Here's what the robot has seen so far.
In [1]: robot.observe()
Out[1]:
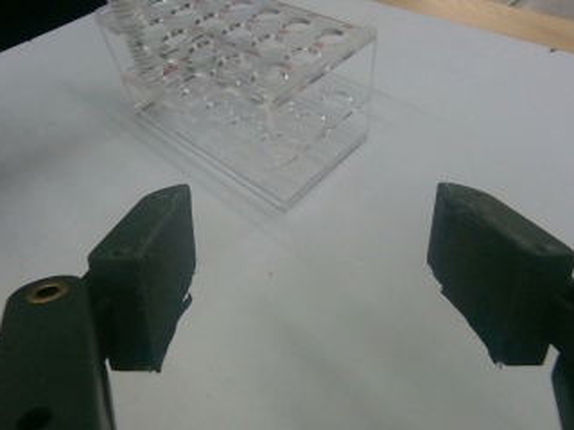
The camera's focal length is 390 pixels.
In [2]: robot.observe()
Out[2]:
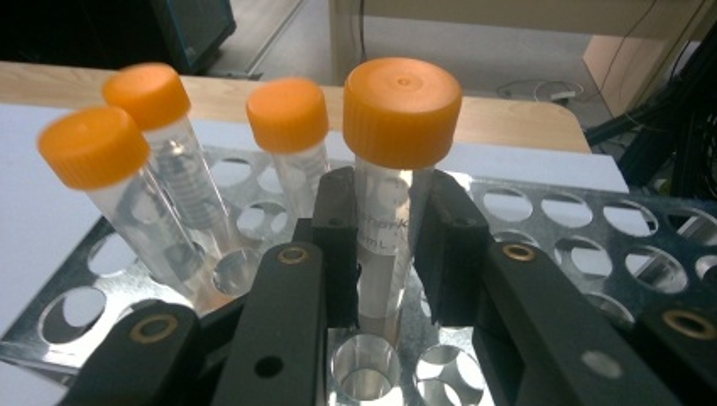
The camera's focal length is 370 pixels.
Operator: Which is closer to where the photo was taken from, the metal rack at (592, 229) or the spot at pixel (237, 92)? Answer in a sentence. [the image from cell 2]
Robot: Between the metal rack at (592, 229) and the spot at pixel (237, 92), the lens is nearest to the metal rack at (592, 229).
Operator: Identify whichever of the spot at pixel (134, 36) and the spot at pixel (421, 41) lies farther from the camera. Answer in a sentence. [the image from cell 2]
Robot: Between the spot at pixel (134, 36) and the spot at pixel (421, 41), the more distant from the lens is the spot at pixel (421, 41).
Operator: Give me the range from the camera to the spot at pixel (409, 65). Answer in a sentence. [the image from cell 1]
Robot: The spot at pixel (409, 65) is at a depth of 30.4 cm.
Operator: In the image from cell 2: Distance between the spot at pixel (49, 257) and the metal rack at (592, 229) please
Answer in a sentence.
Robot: Taking depth into account, the spot at pixel (49, 257) and the metal rack at (592, 229) are 28.4 cm apart.
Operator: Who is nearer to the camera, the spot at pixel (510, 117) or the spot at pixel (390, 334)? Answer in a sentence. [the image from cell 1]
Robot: Of the spot at pixel (510, 117) and the spot at pixel (390, 334), the camera is closer to the spot at pixel (390, 334).
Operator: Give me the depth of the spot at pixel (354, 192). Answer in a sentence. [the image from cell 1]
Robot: Looking through the camera, the spot at pixel (354, 192) is about 22.6 cm away.
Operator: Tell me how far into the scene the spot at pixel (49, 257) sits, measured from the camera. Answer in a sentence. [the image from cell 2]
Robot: Seen from the camera, the spot at pixel (49, 257) lies at a depth of 21.6 cm.
